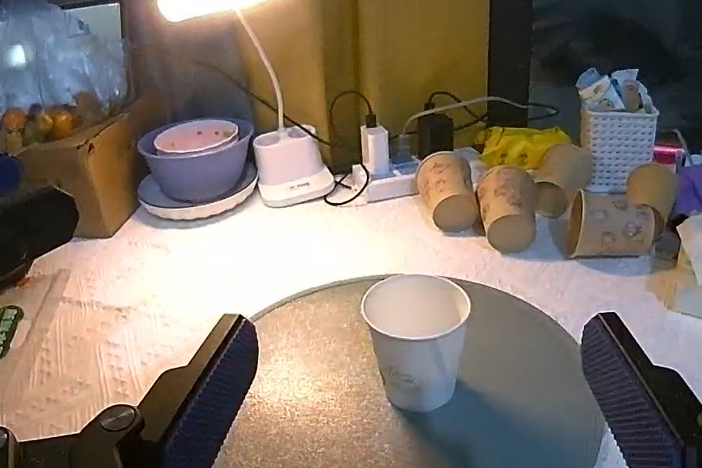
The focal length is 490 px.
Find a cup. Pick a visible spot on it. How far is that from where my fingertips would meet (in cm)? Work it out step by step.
Where the fingertips would meet: at (424, 318), depth ≈ 12.9 cm
Cup: at (415, 315), depth ≈ 34.4 cm
Ahead = object depth - fingertip depth = 34.4 - 12.9 = 21.5 cm
Right of the fingertips ≈ -0.5 cm
Down from the fingertips ≈ 5.8 cm
Straight-line distance = √(ahead² + right² + down²) = √(21.5² + (-0.5)² + 5.8²) = 22.3 cm
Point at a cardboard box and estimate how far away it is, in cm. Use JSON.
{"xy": [96, 164], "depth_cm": 50.1}
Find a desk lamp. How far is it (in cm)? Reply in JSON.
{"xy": [290, 168], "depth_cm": 66.1}
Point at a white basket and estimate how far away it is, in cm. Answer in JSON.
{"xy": [618, 139], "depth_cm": 60.3}
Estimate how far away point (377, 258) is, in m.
0.520
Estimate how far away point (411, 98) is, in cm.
68.1
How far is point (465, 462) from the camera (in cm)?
28.3
